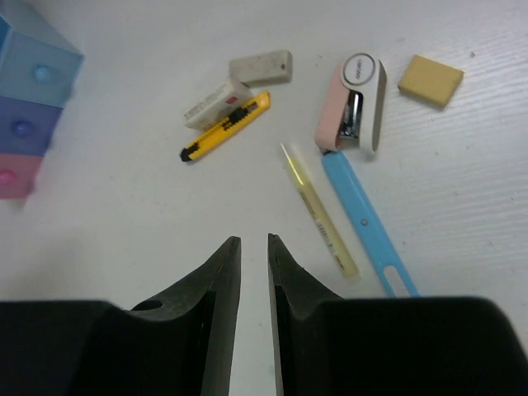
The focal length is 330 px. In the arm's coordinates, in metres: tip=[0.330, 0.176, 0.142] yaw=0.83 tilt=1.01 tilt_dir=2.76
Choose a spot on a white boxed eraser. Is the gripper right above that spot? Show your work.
White boxed eraser: pixel (232, 94)
Going straight down, the gripper lands at: (330, 230)
Offset right in the image ≈ -0.069 m
Offset up in the image ≈ 0.108 m
Image right, in the arm's axes = (cos(yaw), sin(yaw)) = (cos(0.83), sin(0.83)) = (0.675, 0.738)
Image up, in the arm's axes = (-sin(yaw), cos(yaw)) = (-0.738, 0.675)
Move = offset right × image right + offset up × image up = -0.069 × (0.675, 0.738) + 0.108 × (-0.738, 0.675) = (-0.126, 0.022) m
Target = tip + move = (0.330, 0.176) + (-0.126, 0.022) = (0.204, 0.198) m
Length of the move = √((-0.126)² + 0.022²) = 0.128 m
Lined up (within 0.02 m)? 0.128 ≥ 0.02, so no
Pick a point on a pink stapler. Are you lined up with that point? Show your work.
Pink stapler: pixel (352, 109)
Going straight down, the gripper lands at: (330, 230)
Offset right in the image ≈ 0.023 m
Offset up in the image ≈ 0.083 m
Image right, in the arm's axes = (cos(yaw), sin(yaw)) = (cos(0.83), sin(0.83)) = (0.675, 0.738)
Image up, in the arm's axes = (-sin(yaw), cos(yaw)) = (-0.738, 0.675)
Move = offset right × image right + offset up × image up = 0.023 × (0.675, 0.738) + 0.083 × (-0.738, 0.675) = (-0.046, 0.073) m
Target = tip + move = (0.330, 0.176) + (-0.046, 0.073) = (0.284, 0.249) m
Length of the move = √((-0.046)² + 0.073²) = 0.086 m
Lined up (within 0.02 m)? 0.086 ≥ 0.02, so no
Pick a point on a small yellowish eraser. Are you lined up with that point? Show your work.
Small yellowish eraser: pixel (430, 80)
Going straight down, the gripper lands at: (330, 230)
Offset right in the image ≈ 0.070 m
Offset up in the image ≈ 0.097 m
Image right, in the arm's axes = (cos(yaw), sin(yaw)) = (cos(0.83), sin(0.83)) = (0.675, 0.738)
Image up, in the arm's axes = (-sin(yaw), cos(yaw)) = (-0.738, 0.675)
Move = offset right × image right + offset up × image up = 0.070 × (0.675, 0.738) + 0.097 × (-0.738, 0.675) = (-0.024, 0.117) m
Target = tip + move = (0.330, 0.176) + (-0.024, 0.117) = (0.306, 0.293) m
Length of the move = √((-0.024)² + 0.117²) = 0.119 m
Lined up (within 0.02 m)? 0.119 ≥ 0.02, so no
